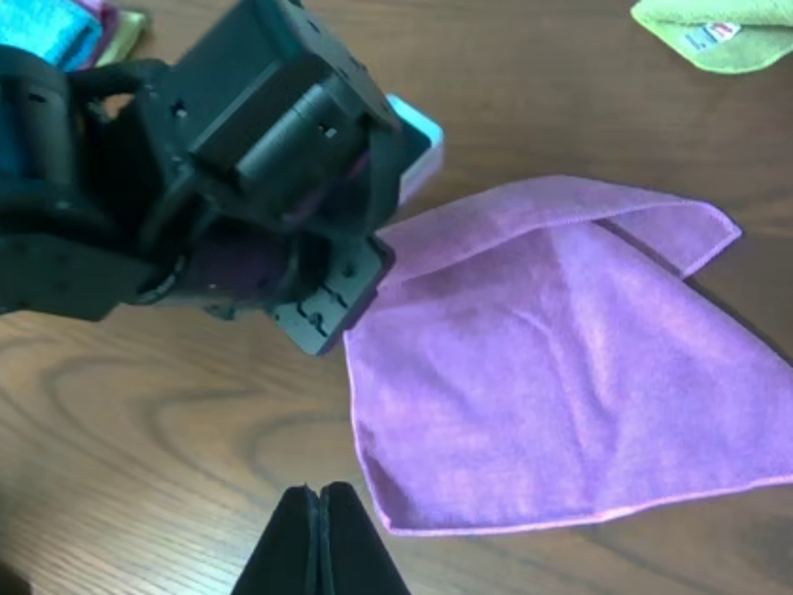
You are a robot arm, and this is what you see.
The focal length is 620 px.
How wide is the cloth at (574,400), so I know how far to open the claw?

About 25.1 centimetres

